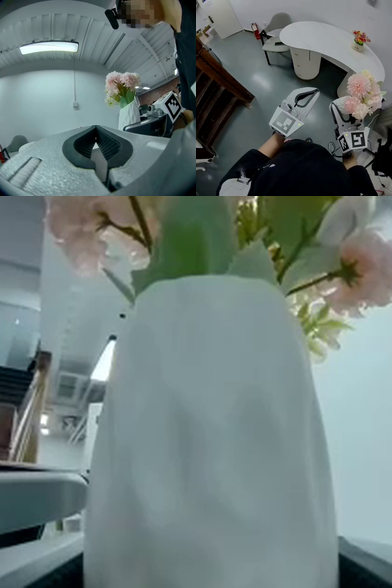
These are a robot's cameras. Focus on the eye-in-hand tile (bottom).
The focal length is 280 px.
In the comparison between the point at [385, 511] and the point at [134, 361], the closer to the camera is the point at [134, 361].
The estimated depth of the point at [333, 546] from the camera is 7.0 cm.
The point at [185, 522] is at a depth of 6.2 cm.
